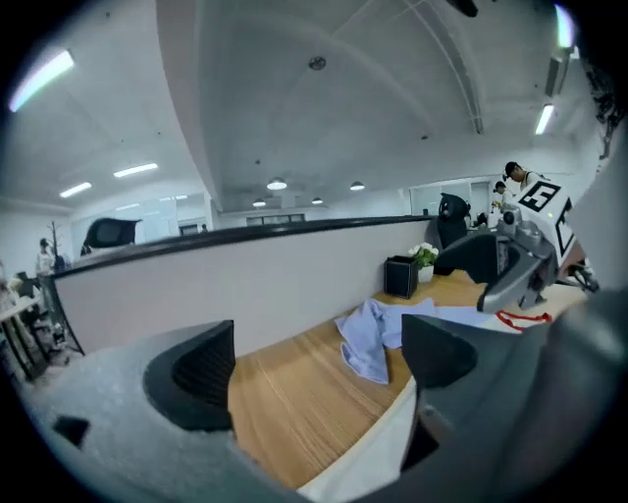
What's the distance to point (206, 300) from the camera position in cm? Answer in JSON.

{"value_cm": 22}

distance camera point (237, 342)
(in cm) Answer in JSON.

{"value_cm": 25}

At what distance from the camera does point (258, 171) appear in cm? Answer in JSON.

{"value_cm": 446}

